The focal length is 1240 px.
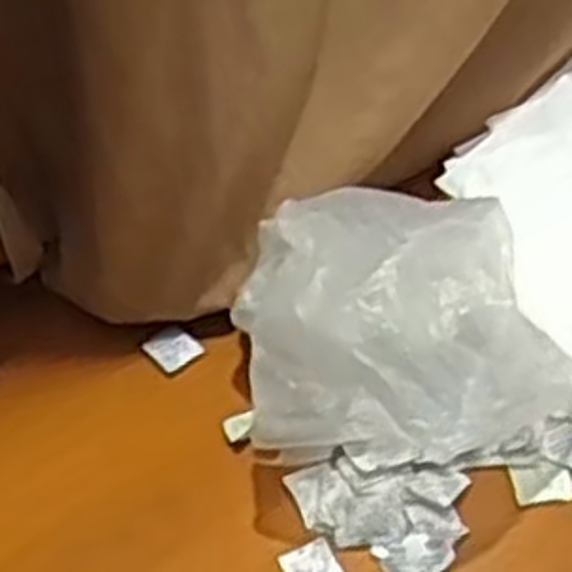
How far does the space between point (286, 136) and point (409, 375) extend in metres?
0.21

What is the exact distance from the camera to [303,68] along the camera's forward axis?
2.571 ft

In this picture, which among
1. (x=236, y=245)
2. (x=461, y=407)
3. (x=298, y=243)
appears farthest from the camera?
(x=236, y=245)

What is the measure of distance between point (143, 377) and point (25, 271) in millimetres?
104

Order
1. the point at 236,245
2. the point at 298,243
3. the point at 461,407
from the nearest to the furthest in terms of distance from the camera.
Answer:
the point at 461,407 → the point at 298,243 → the point at 236,245

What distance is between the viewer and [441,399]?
2.157 feet

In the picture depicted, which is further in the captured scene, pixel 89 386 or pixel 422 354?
pixel 89 386

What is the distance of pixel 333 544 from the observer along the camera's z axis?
2.326 feet

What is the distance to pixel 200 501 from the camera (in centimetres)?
73.9

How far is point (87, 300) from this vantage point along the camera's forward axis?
0.83m

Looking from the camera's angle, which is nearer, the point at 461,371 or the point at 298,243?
the point at 461,371

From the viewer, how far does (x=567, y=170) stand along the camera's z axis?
83.7cm

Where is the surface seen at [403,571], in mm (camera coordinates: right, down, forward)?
(65, 157, 687)

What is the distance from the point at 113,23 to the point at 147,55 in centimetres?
2.7

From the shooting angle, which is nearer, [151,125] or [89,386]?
[151,125]

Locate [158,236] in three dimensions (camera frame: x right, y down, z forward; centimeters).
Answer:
(-7.7, -3.1, 76.8)

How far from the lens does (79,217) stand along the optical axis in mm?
793

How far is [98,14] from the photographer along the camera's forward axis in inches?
26.19

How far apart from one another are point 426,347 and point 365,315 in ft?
0.12

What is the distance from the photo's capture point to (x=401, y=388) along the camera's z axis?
0.66 m

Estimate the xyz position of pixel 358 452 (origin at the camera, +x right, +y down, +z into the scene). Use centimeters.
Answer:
(4.3, 9.8, 73.4)

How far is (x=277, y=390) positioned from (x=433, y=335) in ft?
0.30

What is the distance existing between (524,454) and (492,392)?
3.47 inches
